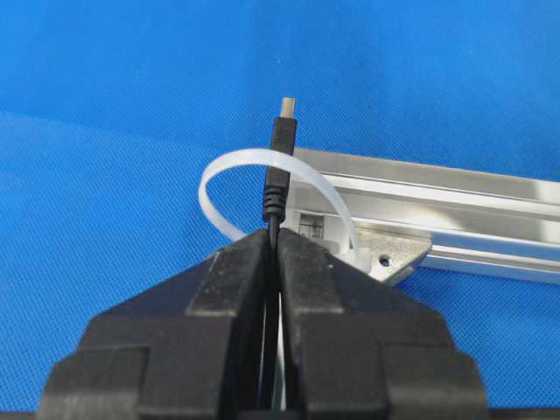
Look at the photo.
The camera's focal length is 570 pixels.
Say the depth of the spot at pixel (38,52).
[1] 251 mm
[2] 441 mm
[1]
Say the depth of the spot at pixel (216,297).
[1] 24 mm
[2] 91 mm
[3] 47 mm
[2]
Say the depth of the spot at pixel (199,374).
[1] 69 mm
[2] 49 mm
[1]
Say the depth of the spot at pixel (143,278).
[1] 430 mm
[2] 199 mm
[2]
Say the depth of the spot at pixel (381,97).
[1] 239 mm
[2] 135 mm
[1]
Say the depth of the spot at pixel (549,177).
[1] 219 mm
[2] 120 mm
[1]
